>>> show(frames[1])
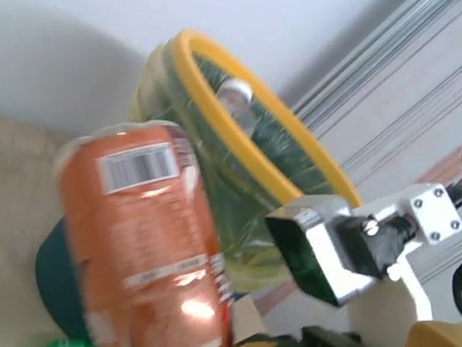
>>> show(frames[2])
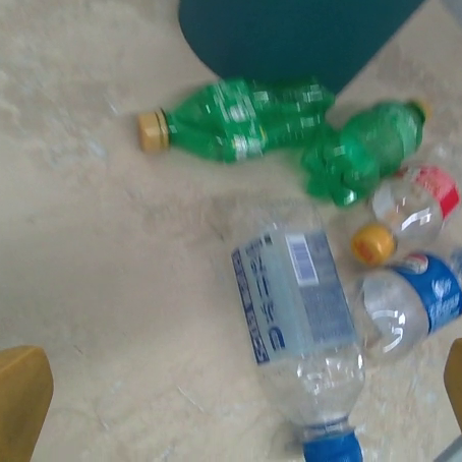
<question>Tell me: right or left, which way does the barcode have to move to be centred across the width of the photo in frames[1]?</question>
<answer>right</answer>
